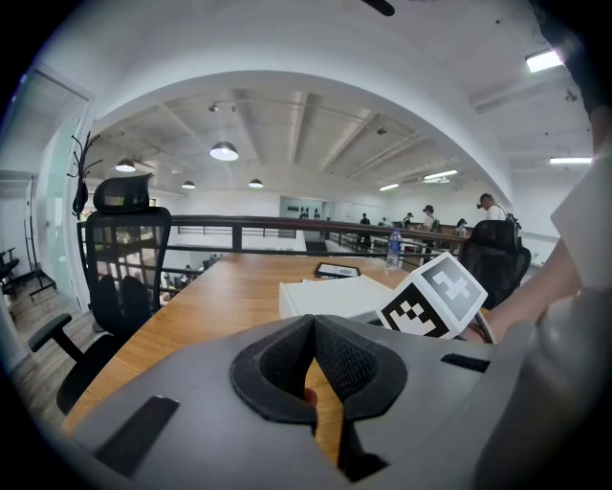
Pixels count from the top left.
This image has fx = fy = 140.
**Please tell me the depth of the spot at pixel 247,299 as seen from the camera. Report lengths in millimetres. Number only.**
370

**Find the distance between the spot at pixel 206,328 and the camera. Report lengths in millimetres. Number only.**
233

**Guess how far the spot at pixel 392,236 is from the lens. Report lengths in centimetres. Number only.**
73.3

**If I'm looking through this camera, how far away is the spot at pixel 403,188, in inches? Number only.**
212.6

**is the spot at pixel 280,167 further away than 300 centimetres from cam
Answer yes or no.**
Yes.

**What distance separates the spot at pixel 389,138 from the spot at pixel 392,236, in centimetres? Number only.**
420.8

